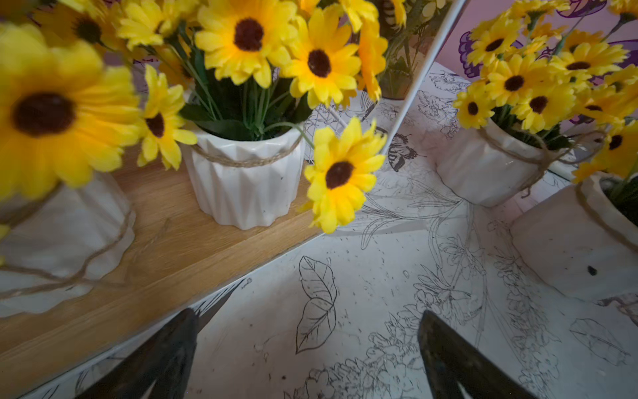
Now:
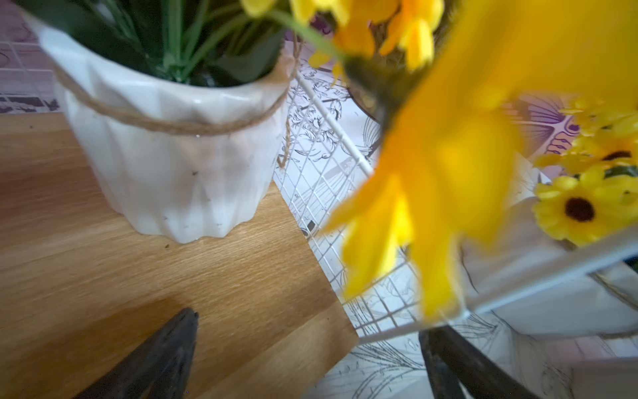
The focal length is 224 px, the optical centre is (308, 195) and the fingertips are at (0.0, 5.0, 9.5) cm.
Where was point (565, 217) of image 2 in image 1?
[468, 114]
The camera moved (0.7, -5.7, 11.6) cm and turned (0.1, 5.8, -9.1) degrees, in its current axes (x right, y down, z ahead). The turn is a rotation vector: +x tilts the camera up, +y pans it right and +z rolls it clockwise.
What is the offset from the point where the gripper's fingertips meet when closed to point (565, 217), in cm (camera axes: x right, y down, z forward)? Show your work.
In image 1: (468, 114)
Lens distortion: small
Without the rotation = (468, 114) rotated by (-0.1, -5.8, 9.1) degrees = (446, 143)
Shift in x = 446 − 565 = -119 px
Pixels from centre = 446 − 308 = 138 px
Depth = (focal length × move right − pixels from centre × move ahead) / shift = (224 × 0.7 − 138 × 11.6) / (-119) = (156.8 − 1600.8) / (-119) = -1444 / (-119) = 12.1 cm
Right of the camera = (x − centre x) × depth / focal length = (565 − 308) × 12.1 / 224 = 13.9 cm
Down from the camera = (y − centre y) × depth / focal length = (217 − 195) × 12.1 / 224 = 1.2 cm
From the fingertips = (right, down, depth) − fingertips = (13.9, 1.2, 12.1) − (0.0, 5.0, 9.5) = (13.9, -3.8, 2.6) cm
Between the fingers? no
